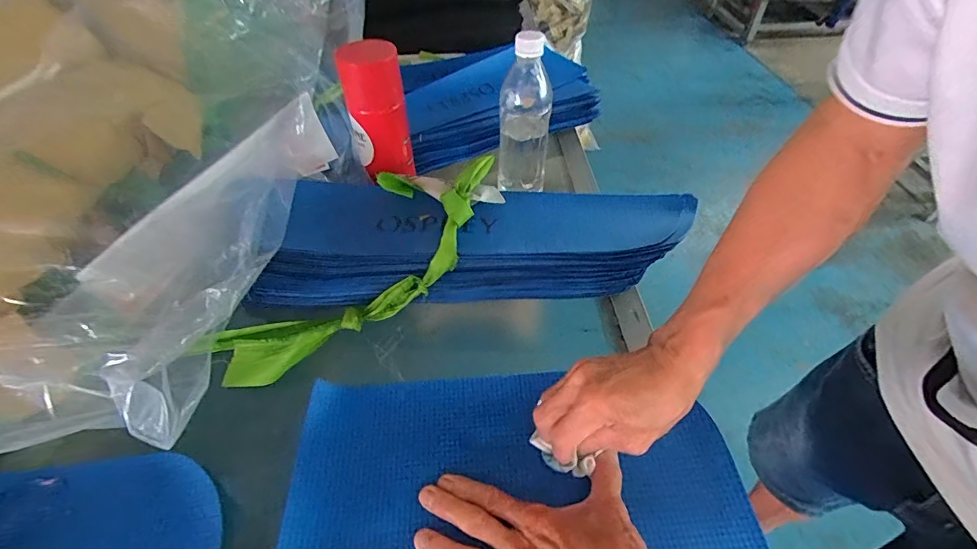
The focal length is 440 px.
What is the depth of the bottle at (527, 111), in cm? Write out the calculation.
Endpoints: (527, 30), (522, 191)
Physical span: about 19.1 cm
Span in the image = sqrt((527 - 522)^2 + (191 - 30)^2) = 161 px
Depth = focal length * physical span / span in the image = 440 * 19.1 / 161 = 52.2 cm
